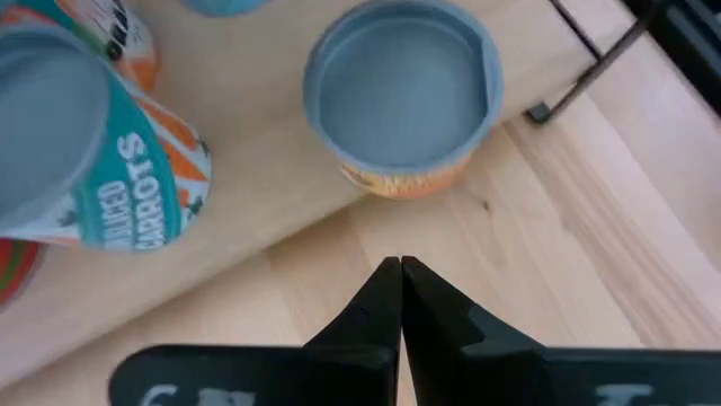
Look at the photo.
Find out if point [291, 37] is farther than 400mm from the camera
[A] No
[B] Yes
A
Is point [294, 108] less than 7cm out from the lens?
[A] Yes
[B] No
B
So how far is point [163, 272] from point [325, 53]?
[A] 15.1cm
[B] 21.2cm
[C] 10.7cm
C
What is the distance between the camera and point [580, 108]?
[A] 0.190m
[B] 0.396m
A
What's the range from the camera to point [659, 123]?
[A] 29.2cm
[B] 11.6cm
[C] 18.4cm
C
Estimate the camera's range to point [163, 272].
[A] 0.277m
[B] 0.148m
B
